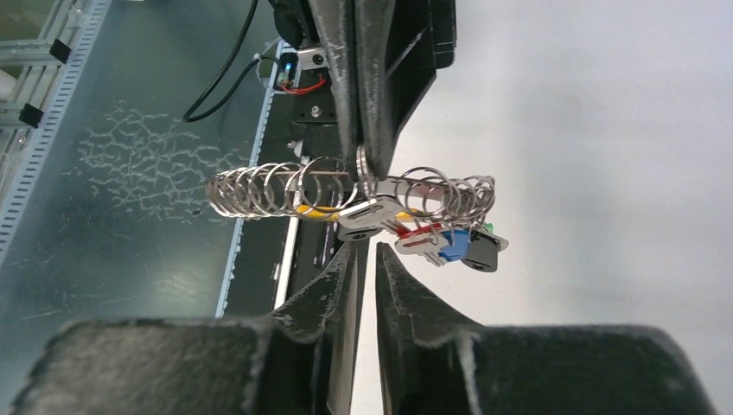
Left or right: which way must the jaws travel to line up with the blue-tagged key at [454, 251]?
right
